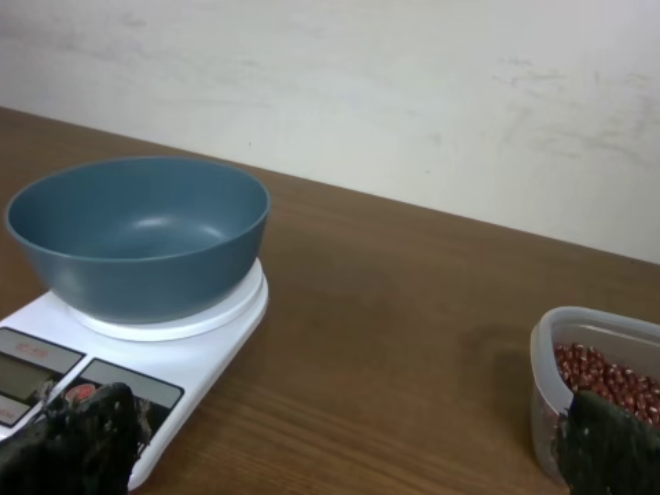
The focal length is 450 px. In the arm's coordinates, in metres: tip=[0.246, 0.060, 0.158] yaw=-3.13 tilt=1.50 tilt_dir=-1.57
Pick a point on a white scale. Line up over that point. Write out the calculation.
White scale: at (48, 343)
Going straight down, the gripper lands: below the picture
Gap right in the picture ≈ -0.188 m
Gap up in the picture ≈ 0.158 m
Picture right, in the arm's axes = (cos(yaw), sin(yaw)) = (cos(-3.13), sin(-3.13)) = (-1.000, -0.012)
Picture up, in the arm's axes = (-sin(yaw), cos(yaw)) = (0.012, -1.000)
Move = gap right * picture right + gap up * picture up = -0.188 * (-1.000, -0.012) + 0.158 * (0.012, -1.000) = (0.190, -0.156) m
Goal = tip + move = (0.246, 0.060) + (0.190, -0.156) = (0.436, -0.096) m
Distance to move = sqrt(0.190^2 + (-0.156)^2) = 0.246 m
Already lined up (within 0.02 m)? 0.246 >= 0.02, so no
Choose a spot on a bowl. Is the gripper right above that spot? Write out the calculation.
Bowl: at (136, 228)
Going straight down, the gripper lands: below the picture
Gap right in the picture ≈ -0.176 m
Gap up in the picture ≈ 0.272 m
Picture right, in the arm's axes = (cos(yaw), sin(yaw)) = (cos(-3.13), sin(-3.13)) = (-1.000, -0.012)
Picture up, in the arm's axes = (-sin(yaw), cos(yaw)) = (0.012, -1.000)
Move = gap right * picture right + gap up * picture up = -0.176 * (-1.000, -0.012) + 0.272 * (0.012, -1.000) = (0.179, -0.270) m
Goal = tip + move = (0.246, 0.060) + (0.179, -0.270) = (0.425, -0.210) m
Distance to move = sqrt(0.179^2 + (-0.270)^2) = 0.324 m
Lined up (within 0.02 m)? 0.324 >= 0.02, so no
